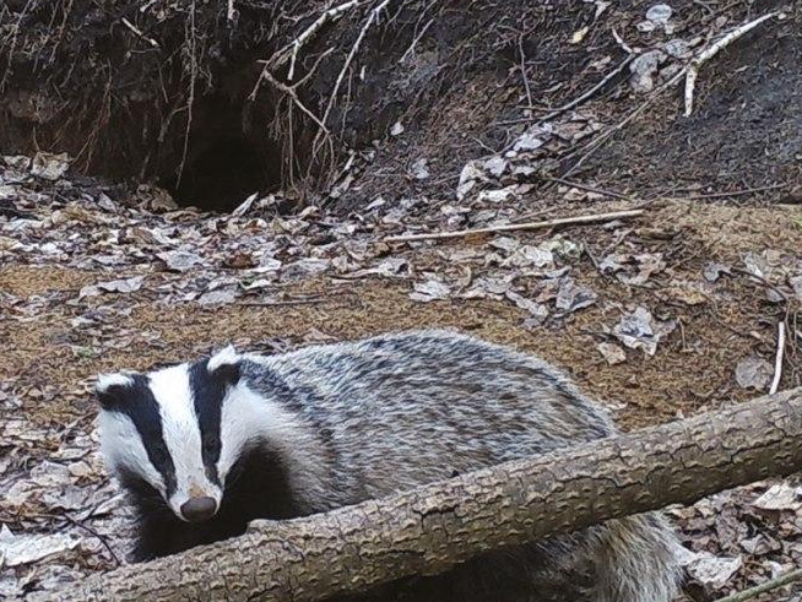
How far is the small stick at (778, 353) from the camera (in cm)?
455.1
